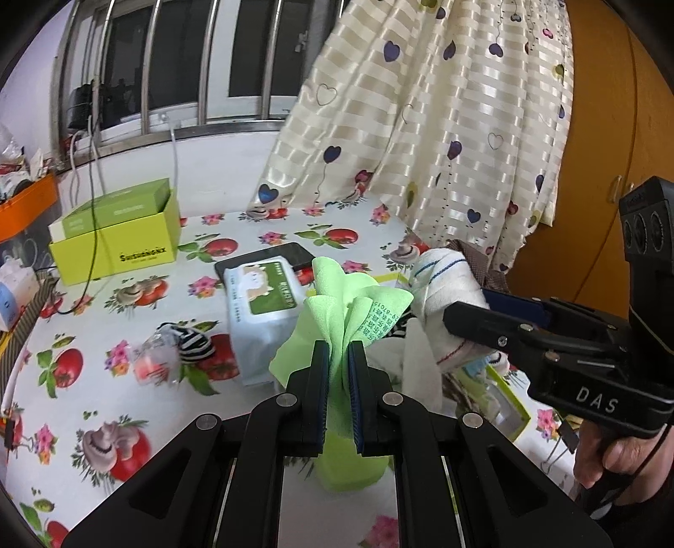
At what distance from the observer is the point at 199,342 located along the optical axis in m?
0.26

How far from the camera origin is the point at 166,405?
20.4cm

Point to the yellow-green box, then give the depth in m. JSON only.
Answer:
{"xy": [113, 252], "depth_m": 0.325}

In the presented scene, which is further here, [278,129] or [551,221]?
[551,221]

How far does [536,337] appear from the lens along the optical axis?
0.280ft

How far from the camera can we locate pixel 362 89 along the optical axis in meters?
0.41

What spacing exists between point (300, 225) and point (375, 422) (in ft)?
1.71

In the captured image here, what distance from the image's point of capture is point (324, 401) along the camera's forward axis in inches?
3.16

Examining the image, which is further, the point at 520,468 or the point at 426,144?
the point at 426,144

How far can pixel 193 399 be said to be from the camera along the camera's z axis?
219 mm

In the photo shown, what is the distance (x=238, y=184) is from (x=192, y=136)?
16.0 centimetres

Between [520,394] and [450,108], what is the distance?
595 millimetres

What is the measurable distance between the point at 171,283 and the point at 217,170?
0.29 meters

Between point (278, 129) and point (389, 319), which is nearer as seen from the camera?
point (389, 319)

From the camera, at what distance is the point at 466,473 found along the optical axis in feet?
0.16

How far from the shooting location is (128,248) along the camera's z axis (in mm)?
338

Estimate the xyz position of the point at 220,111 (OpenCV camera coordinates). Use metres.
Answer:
(-0.271, -0.404, 0.468)

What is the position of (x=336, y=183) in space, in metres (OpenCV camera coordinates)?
(0.003, -0.237, 0.587)
